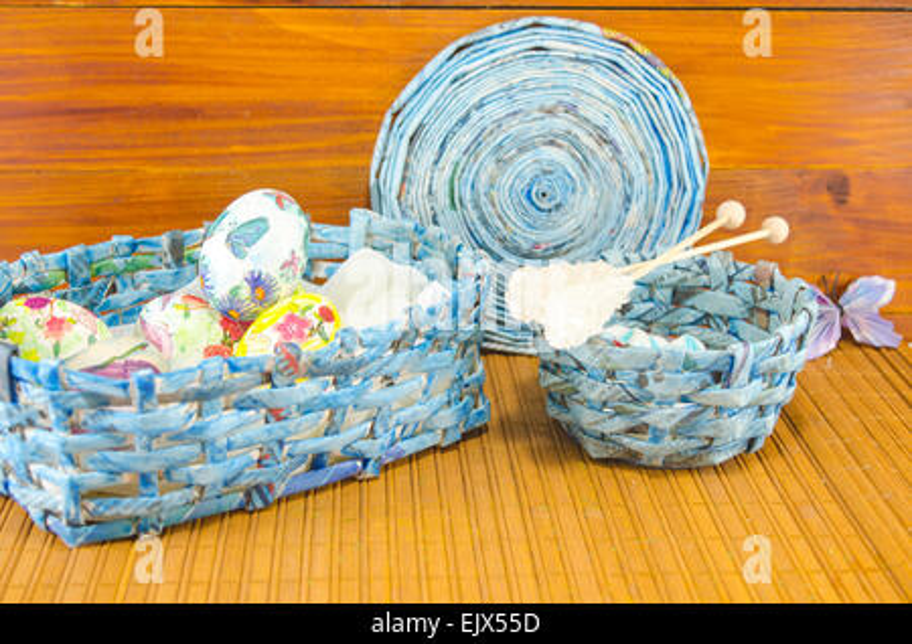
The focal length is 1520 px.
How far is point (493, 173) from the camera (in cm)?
82.5
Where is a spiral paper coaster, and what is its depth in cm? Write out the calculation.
Location: (542, 152)
Edges: (375, 156), (704, 148)
Size in pixels = sqrt((704 - 375)^2 + (156 - 148)^2) = 329 px
True size: about 17.7 cm
Depth = focal length * true size / size in pixels = 1520 * 17.7 / 329 = 81.8 cm
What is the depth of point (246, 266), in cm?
70.6
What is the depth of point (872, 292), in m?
0.87
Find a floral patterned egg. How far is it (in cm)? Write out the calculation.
Location: (254, 254)
Edges: (223, 312), (284, 193)
Size in pixels = sqrt((284 - 223)^2 + (312 - 193)^2) = 134 px
True size: about 6.3 cm
Depth = focal length * true size / size in pixels = 1520 * 6.3 / 134 = 71.5 cm
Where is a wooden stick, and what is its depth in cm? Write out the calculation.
Location: (767, 231)
Edges: (627, 272), (787, 225)
Size in pixels = sqrt((787 - 627)^2 + (272 - 225)^2) = 167 px
True size: about 8.4 cm
Depth = focal length * true size / size in pixels = 1520 * 8.4 / 167 = 76.5 cm
